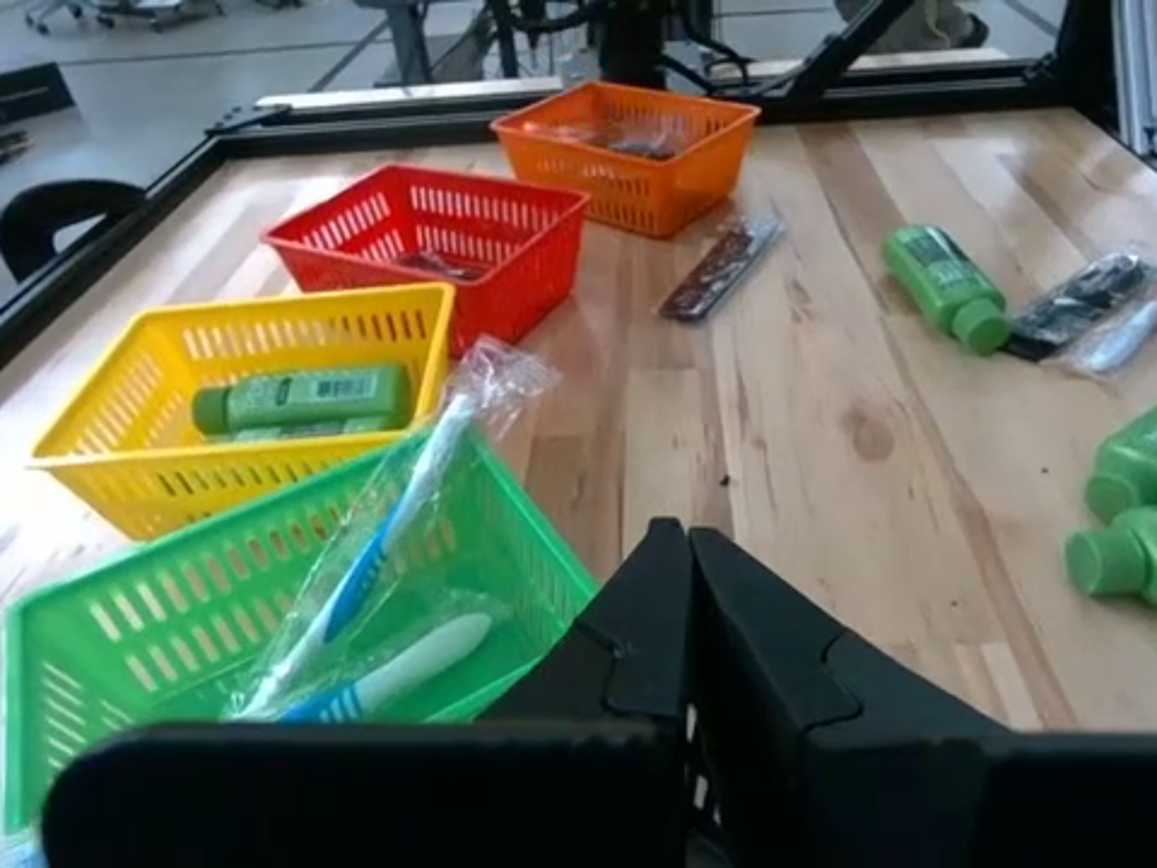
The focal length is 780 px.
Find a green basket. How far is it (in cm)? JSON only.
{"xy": [138, 637], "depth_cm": 27.3}
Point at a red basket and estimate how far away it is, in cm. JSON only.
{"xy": [497, 225], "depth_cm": 52.0}
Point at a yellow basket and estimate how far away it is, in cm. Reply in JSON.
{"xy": [309, 338], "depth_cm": 41.2}
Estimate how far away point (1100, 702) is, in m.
0.262
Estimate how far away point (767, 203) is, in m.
0.586
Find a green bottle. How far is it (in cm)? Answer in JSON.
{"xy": [948, 285], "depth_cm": 43.1}
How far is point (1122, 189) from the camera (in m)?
0.562
